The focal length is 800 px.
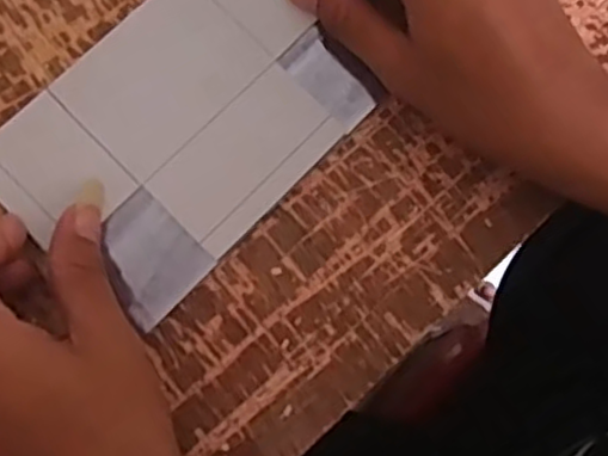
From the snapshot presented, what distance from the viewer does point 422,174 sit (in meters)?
0.353

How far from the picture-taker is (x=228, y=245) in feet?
1.145

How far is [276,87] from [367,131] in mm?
45

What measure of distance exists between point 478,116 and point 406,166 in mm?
55

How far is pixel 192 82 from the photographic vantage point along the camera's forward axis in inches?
13.81

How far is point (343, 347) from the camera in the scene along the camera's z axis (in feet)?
1.144

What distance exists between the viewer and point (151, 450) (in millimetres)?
295

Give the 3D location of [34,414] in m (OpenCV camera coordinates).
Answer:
(-0.085, 0.057, 0.275)

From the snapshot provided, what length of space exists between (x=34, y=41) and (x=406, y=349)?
0.699 ft

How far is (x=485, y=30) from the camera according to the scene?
0.292 metres

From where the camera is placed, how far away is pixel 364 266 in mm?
351

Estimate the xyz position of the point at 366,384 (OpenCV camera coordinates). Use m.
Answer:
(0.027, 0.063, 0.347)

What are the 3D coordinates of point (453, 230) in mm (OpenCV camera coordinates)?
(66, 0, 352)

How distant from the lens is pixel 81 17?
36.2cm

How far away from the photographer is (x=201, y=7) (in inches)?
13.89

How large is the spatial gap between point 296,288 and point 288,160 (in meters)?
0.055
